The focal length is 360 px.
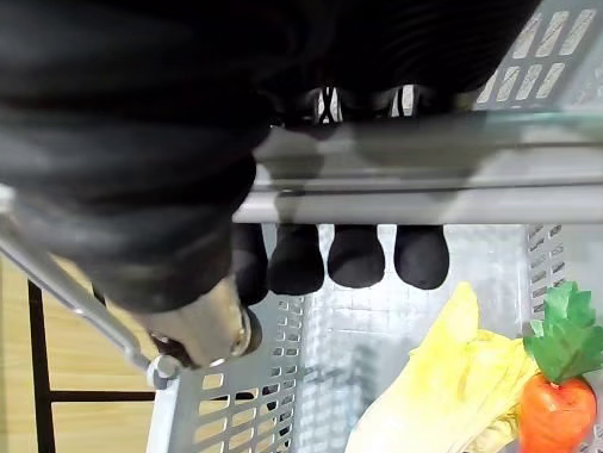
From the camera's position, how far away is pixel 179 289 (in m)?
0.07

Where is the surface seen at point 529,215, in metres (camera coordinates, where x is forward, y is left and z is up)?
(0.088, -0.055, 0.003)

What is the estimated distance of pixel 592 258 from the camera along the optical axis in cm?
22.5

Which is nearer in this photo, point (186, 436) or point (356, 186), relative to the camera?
point (356, 186)

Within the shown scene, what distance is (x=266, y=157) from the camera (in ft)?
0.30

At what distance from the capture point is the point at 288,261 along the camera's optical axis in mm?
110

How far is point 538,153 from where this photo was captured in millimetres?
82

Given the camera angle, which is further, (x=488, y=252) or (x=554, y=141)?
(x=488, y=252)

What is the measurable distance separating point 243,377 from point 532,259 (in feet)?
0.86

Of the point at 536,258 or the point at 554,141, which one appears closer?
the point at 554,141

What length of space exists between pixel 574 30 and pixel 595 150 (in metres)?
0.20

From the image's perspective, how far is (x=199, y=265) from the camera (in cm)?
6.5

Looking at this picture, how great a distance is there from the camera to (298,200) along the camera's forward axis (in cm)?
9.7

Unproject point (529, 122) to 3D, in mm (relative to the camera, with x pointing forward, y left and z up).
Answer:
(84, -51, 23)

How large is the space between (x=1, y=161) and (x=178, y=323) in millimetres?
43

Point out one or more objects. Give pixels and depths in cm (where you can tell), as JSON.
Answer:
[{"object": "handle", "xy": [495, 163], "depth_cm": 8.3}, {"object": "cabbage", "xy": [435, 403]}]

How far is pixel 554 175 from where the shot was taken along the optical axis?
0.08m

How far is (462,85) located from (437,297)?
0.28 meters
